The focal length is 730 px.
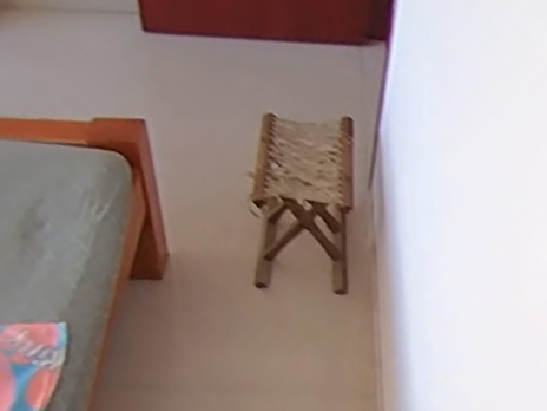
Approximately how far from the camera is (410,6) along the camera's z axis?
1.56 metres

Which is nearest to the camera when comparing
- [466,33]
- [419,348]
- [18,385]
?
[18,385]

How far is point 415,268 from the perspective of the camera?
5.774ft

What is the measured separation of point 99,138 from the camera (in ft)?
4.70

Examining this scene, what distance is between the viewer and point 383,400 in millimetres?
1746

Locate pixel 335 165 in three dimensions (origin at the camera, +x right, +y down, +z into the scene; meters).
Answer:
(0.141, -0.090, 1.661)

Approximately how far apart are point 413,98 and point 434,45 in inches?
5.47

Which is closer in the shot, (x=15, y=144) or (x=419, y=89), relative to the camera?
(x=15, y=144)

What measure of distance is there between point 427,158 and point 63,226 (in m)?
0.89

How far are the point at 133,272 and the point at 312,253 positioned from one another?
0.44 metres

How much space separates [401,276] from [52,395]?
945mm

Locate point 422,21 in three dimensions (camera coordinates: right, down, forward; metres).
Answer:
(0.323, -0.397, 1.578)

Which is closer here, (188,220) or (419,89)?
(419,89)

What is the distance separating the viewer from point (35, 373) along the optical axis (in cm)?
107.3

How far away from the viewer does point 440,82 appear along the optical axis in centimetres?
165.2

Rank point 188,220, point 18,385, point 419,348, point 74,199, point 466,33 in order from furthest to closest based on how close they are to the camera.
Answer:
point 188,220 → point 419,348 → point 466,33 → point 74,199 → point 18,385

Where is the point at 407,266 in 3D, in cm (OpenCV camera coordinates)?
(32.5, 14.7, 176.9)

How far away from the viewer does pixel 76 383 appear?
1.13 m

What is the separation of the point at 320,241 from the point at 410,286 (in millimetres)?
249

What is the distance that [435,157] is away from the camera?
1724mm

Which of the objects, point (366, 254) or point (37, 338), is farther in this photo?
point (366, 254)

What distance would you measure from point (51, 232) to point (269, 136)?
2.119ft

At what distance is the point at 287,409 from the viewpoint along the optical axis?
1.81 m
